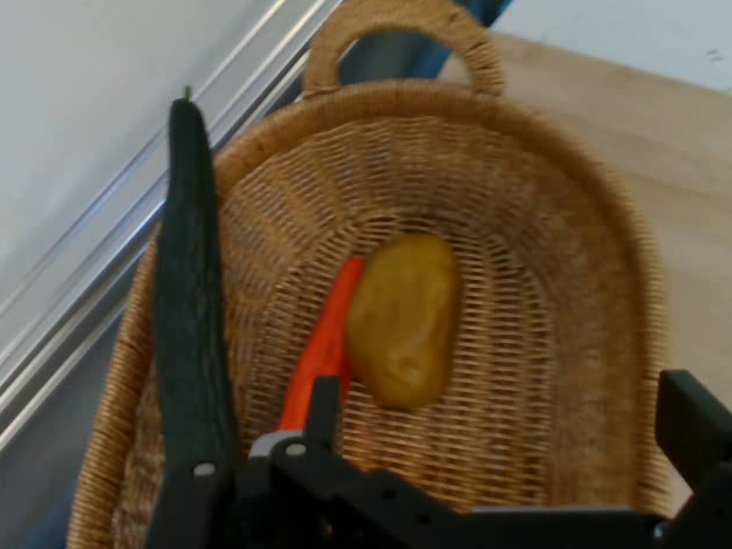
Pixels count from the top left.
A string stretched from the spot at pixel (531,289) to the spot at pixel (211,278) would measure 176 mm.
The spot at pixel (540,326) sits 388 mm from the camera.
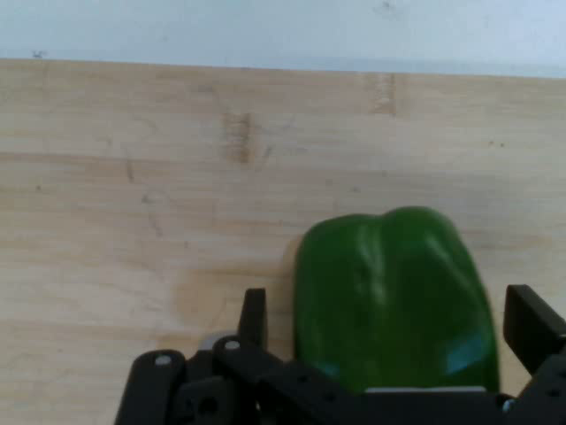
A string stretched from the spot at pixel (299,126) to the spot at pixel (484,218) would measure 95 mm.
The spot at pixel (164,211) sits 246 mm from the camera.
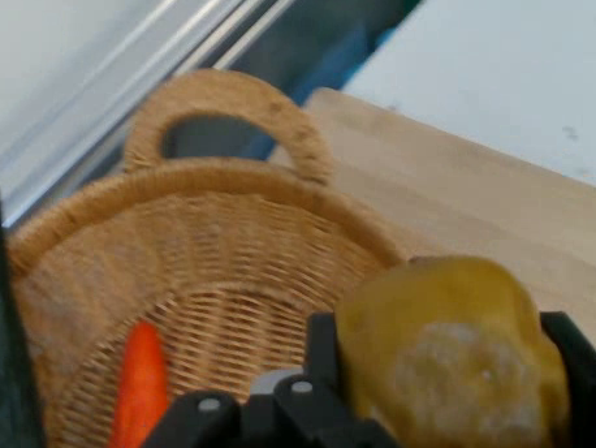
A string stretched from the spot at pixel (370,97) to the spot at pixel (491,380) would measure 392 mm.
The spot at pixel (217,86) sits 368 mm from the camera.
